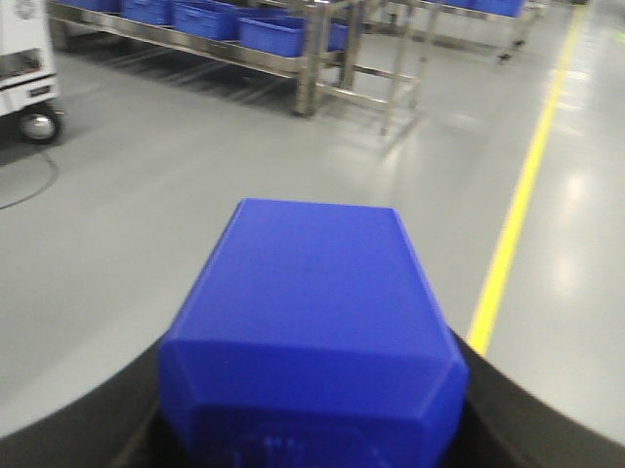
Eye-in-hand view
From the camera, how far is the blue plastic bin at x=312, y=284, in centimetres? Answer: Approx. 9.4 cm.
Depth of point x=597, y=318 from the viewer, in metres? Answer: Approx. 1.673 m.
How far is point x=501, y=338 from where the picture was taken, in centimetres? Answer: Approx. 154.3 cm.
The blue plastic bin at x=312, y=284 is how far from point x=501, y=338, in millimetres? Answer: Approx. 1609 mm.
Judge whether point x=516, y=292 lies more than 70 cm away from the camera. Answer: Yep.
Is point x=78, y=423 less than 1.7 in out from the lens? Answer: Nope.
